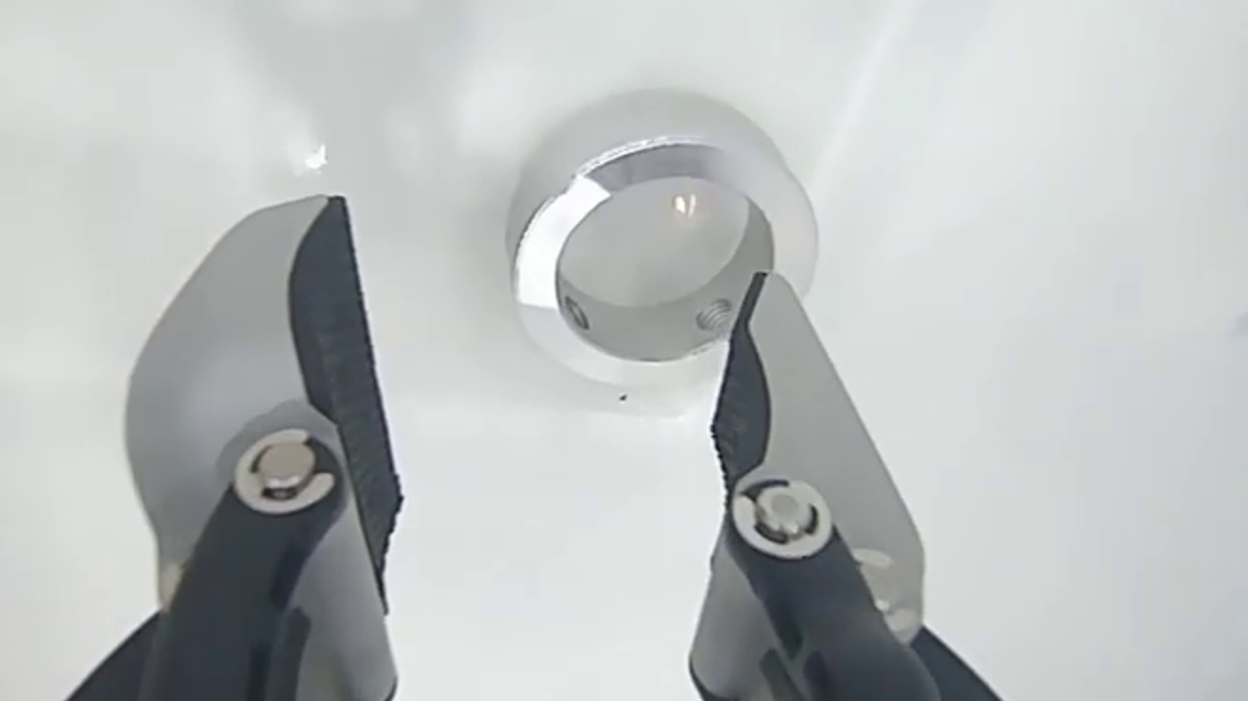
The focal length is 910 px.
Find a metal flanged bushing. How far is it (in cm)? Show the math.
Pixel: (656, 204)
Edge pixels: (535, 340), (765, 133)
Size in the image = sqrt((765 - 535)**2 + (340 - 133)**2) = 309 px
Real size ~ 4.9 cm
Depth = focal length * real size / size in the image = 910 * 4.9 / 309 = 14.4 cm
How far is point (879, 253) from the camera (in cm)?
16.8
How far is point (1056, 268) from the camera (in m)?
0.175
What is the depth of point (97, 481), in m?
0.181
